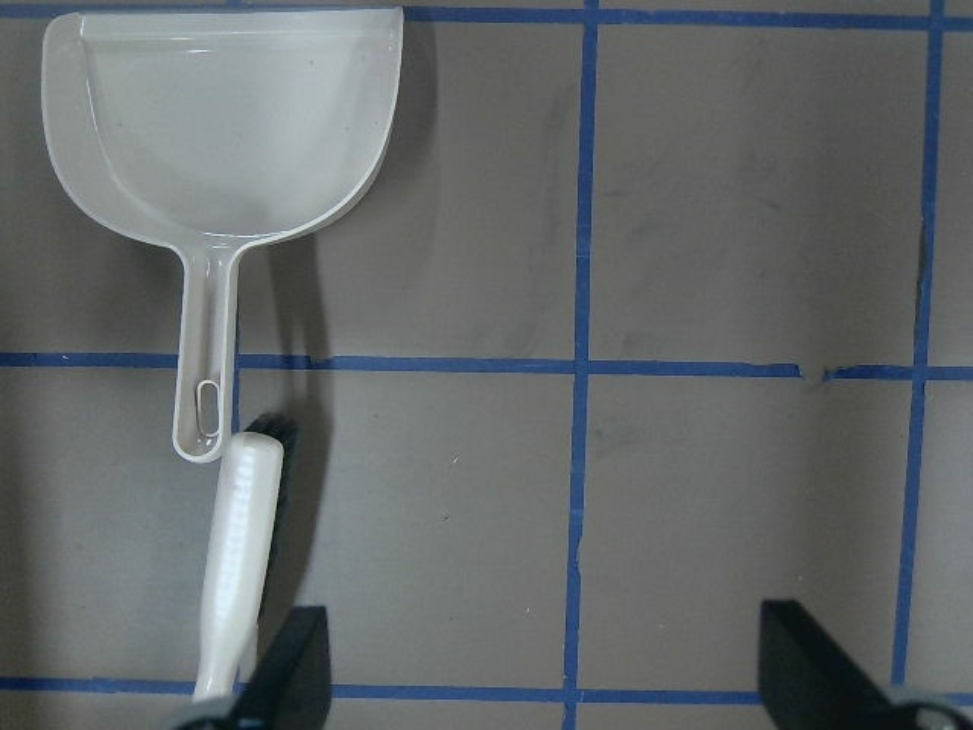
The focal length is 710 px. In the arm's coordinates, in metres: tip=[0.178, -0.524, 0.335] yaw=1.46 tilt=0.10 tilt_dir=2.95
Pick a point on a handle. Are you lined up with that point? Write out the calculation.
Handle: at (204, 379)
Going straight down, the gripper lands at: (508, 447)
Error right in the picture ≈ -0.180 m
Error up in the picture ≈ 0.054 m
Picture right, in the arm's axes = (cos(yaw), sin(yaw)) = (cos(1.46), sin(1.46)) = (0.111, 0.994)
Picture up, in the arm's axes = (-sin(yaw), cos(yaw)) = (-0.994, 0.111)
Move = error right × picture right + error up × picture up = -0.180 × (0.111, 0.994) + 0.054 × (-0.994, 0.111) = (-0.074, -0.173) m
Goal = tip + move = (0.178, -0.524) + (-0.074, -0.173) = (0.104, -0.697) m
Length of the move = √((-0.074)² + (-0.173)²) = 0.188 m
Lined up (within 0.02 m)? 0.188 ≥ 0.02, so no
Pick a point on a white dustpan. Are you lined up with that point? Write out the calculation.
White dustpan: at (215, 136)
Going straight down, the gripper lands at: (508, 447)
Error right in the picture ≈ -0.193 m
Error up in the picture ≈ 0.219 m
Picture right, in the arm's axes = (cos(yaw), sin(yaw)) = (cos(1.46), sin(1.46)) = (0.111, 0.994)
Picture up, in the arm's axes = (-sin(yaw), cos(yaw)) = (-0.994, 0.111)
Move = error right × picture right + error up × picture up = -0.193 × (0.111, 0.994) + 0.219 × (-0.994, 0.111) = (-0.239, -0.168) m
Goal = tip + move = (0.178, -0.524) + (-0.239, -0.168) = (-0.061, -0.692) m
Length of the move = √((-0.239)² + (-0.168)²) = 0.292 m
Lined up (within 0.02 m)? 0.292 ≥ 0.02, so no
